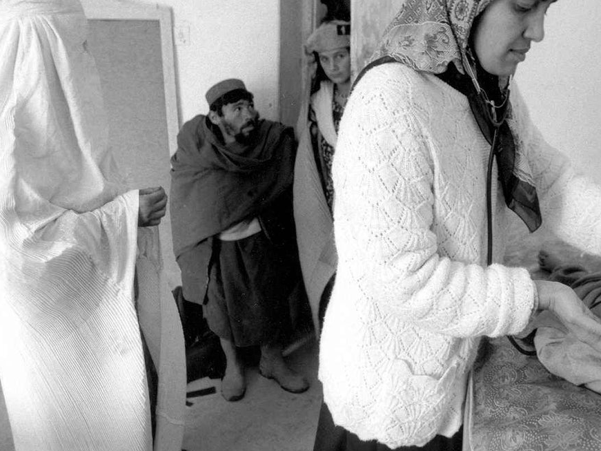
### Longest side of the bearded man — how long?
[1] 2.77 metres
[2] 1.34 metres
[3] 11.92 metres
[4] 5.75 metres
[2]

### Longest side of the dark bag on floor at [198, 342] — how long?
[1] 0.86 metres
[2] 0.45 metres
[2]

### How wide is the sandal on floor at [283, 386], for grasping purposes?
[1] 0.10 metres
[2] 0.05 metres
[1]

